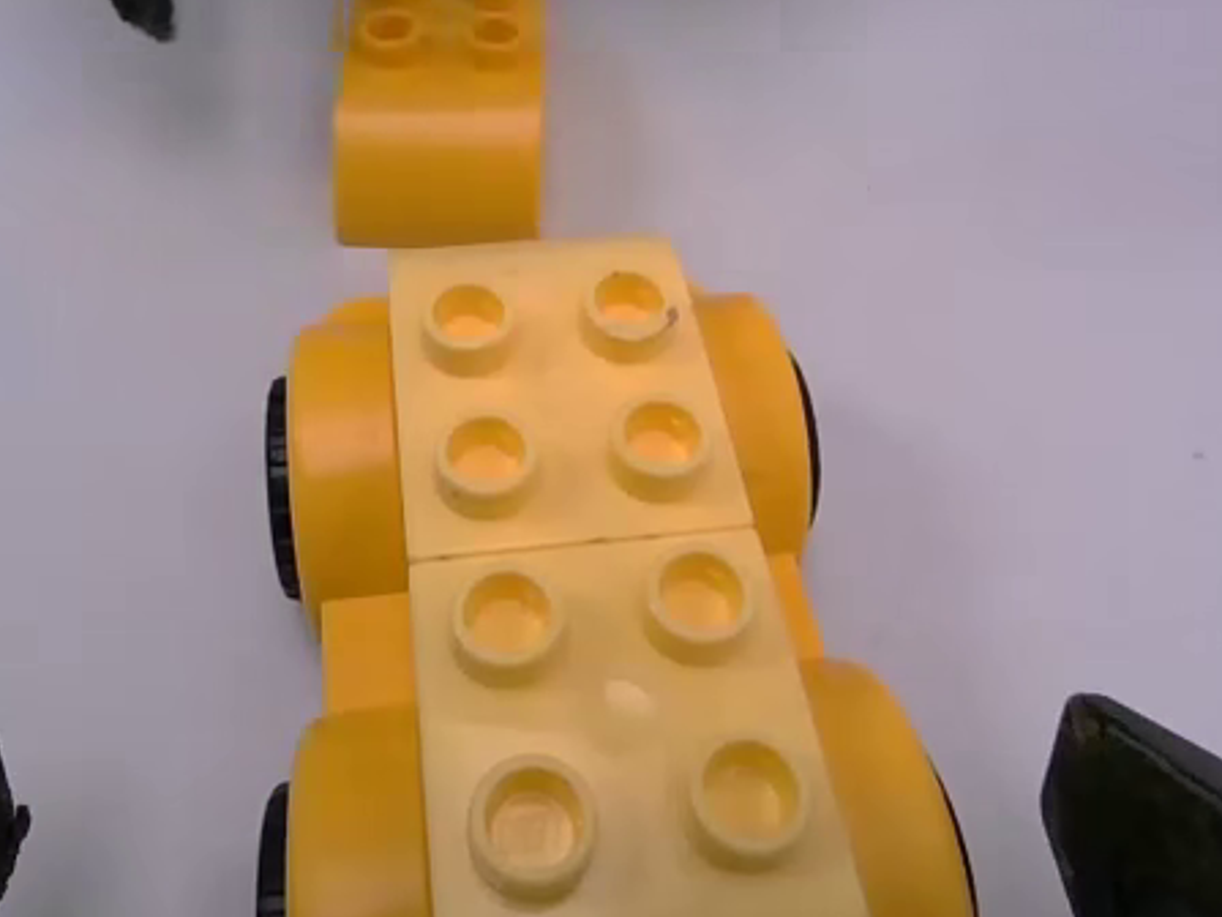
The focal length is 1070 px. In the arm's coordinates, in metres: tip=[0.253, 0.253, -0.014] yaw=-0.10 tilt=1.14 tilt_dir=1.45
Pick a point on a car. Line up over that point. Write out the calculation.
Car: pixel (587, 634)
Spot straight below the gripper: (529, 762)
Error right in the picture ≈ 0.005 m
Error up in the picture ≈ 0.008 m
Picture right, in the arm's axes = (cos(yaw), sin(yaw)) = (cos(-0.10), sin(-0.10)) = (0.995, -0.100)
Picture up, in the arm's axes = (-sin(yaw), cos(yaw)) = (0.100, 0.995)
Move = error right * picture right + error up * picture up = 0.005 * (0.995, -0.100) + 0.008 * (0.100, 0.995) = (0.006, 0.007) m
Goal = tip + move = (0.253, 0.253) + (0.006, 0.007) = (0.259, 0.260) m
Distance to move = sqrt(0.006^2 + 0.007^2) = 0.009 m
Already lined up (within 0.02 m)? 0.009 < 0.02, so yes
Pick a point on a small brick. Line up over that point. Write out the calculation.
Small brick: pixel (440, 113)
Spot straight below the gripper: (529, 762)
Error right in the picture ≈ -0.013 m
Error up in the picture ≈ 0.097 m
Picture right, in the arm's axes = (cos(yaw), sin(yaw)) = (cos(-0.10), sin(-0.10)) = (0.995, -0.100)
Picture up, in the arm's axes = (-sin(yaw), cos(yaw)) = (0.100, 0.995)
Move = error right * picture right + error up * picture up = -0.013 * (0.995, -0.100) + 0.097 * (0.100, 0.995) = (-0.003, 0.098) m
Goal = tip + move = (0.253, 0.253) + (-0.003, 0.098) = (0.250, 0.351) m
Distance to move = sqrt((-0.003)^2 + 0.098^2) = 0.098 m
Already lined up (within 0.02 m)? 0.098 >= 0.02, so no
